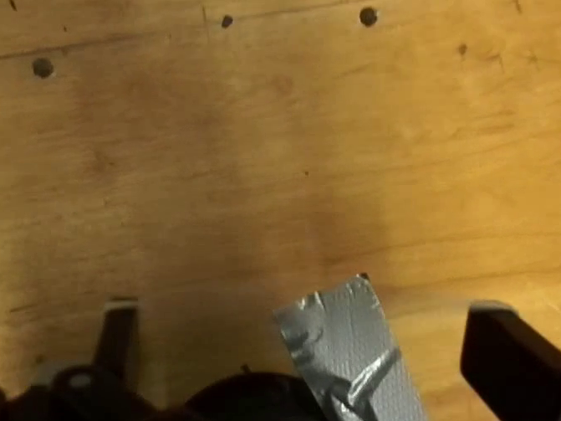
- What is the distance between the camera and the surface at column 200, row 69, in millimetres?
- Estimated at 289 millimetres.
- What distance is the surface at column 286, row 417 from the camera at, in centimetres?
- 24.8 centimetres from the camera.
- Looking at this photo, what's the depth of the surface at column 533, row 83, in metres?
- Approximately 0.322 metres.
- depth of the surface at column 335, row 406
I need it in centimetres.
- It's 27.5 centimetres away.
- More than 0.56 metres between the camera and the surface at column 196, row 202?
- No.
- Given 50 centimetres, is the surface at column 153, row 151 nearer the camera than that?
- Yes.
